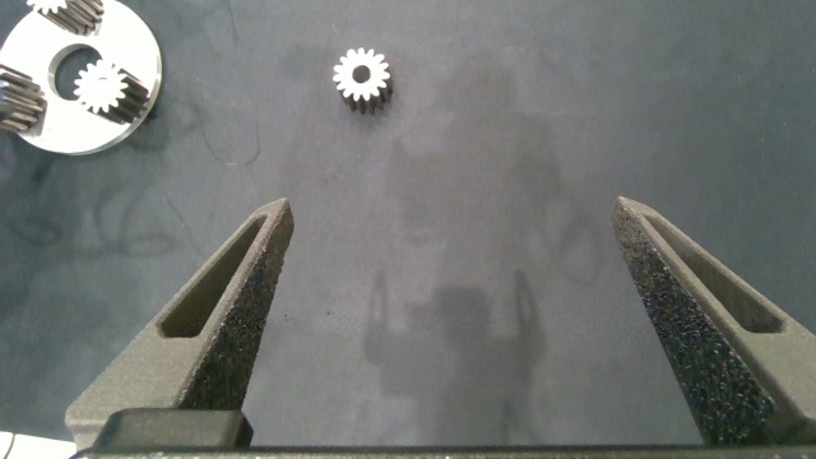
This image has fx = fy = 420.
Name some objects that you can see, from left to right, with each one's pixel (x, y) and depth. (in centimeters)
round metal plate: [35, 47]; 34.8 cm
small metal gear: [106, 89]; 31.0 cm
small metal gear: [362, 78]; 31.9 cm

